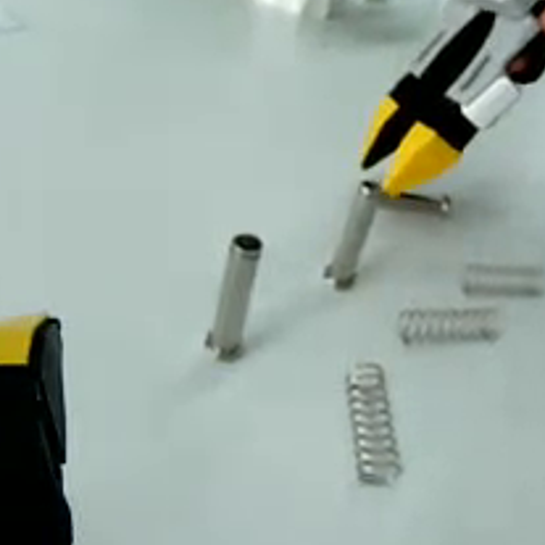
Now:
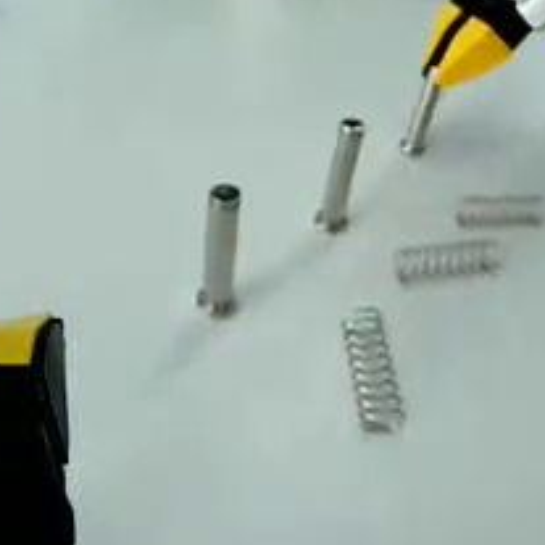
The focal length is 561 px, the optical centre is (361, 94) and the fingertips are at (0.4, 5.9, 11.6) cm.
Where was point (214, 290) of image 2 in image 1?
[223, 335]
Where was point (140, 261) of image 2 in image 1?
[152, 299]
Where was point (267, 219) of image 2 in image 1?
[277, 271]
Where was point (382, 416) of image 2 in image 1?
[379, 469]
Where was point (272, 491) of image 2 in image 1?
[268, 531]
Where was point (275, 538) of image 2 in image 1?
out of view
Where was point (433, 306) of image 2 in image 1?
[433, 368]
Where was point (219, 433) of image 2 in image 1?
[221, 472]
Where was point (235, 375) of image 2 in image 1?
[239, 418]
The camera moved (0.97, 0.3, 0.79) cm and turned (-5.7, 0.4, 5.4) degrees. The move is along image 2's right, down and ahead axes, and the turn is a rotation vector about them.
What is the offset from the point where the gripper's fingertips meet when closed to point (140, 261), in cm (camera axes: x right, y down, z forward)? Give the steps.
Same point in image 1: (152, 299)
Lens distortion: noticeable, but triangulation still works here
With the camera's turn undone = (152, 299) rotated by (5.7, -0.4, -5.4) degrees = (171, 256)
Shift in x = 171 − 140 = 31 px
Pixels from centre = 171 − 361 = -190 px
Depth = (focal length × move right − pixels from centre × move ahead) / shift = (561 × 0.97 − (-190) × 0.79) / 31 = (544.17 − (-150.1)) / 31 = 694.27 / 31 = 22.4 cm
Right of the camera ≈ -9.7 cm
Down from the camera ≈ 7.3 cm
Offset = (right, down, depth) − fingertips = (-9.7, 7.3, 22.4) − (0.4, 5.9, 11.6) = (-10.1, 1.4, 10.8) cm
Between the fingers? no
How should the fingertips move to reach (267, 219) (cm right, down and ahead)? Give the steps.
Same point in image 1: (277, 271)
Lens distortion: small
With the camera's turn undone = (277, 271) rotated by (5.7, -0.4, -5.4) degrees = (289, 219)
Shift in x = 289 − 267 = 22 px
Pixels from centre = 289 − 361 = -72 px
Depth = (focal length × move right − pixels from centre × move ahead) / shift = (561 × 0.97 − (-72) × 0.79) / 22 = (544.17 − (-56.88)) / 22 = 601.05 / 22 = 27.3 cm
Right of the camera ≈ -4.7 cm
Down from the camera ≈ 6.3 cm
Offset = (right, down, depth) − fingertips = (-4.7, 6.3, 27.3) − (0.4, 5.9, 11.6) = (-5.1, 0.4, 15.7) cm
Between the fingers? no
